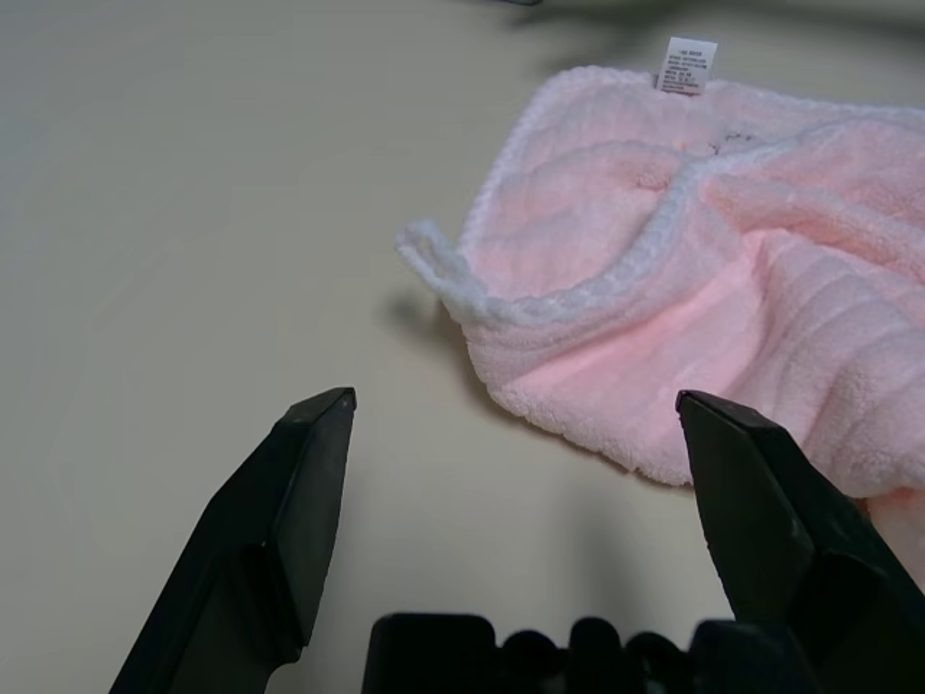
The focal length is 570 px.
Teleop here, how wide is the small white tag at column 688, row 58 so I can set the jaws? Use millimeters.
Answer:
24
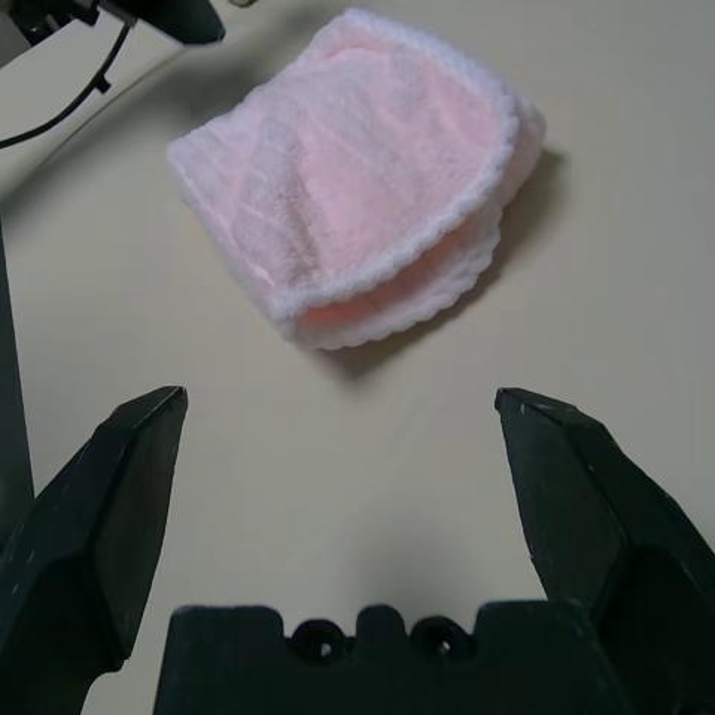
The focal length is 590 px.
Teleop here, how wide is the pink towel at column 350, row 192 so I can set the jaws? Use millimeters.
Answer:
126
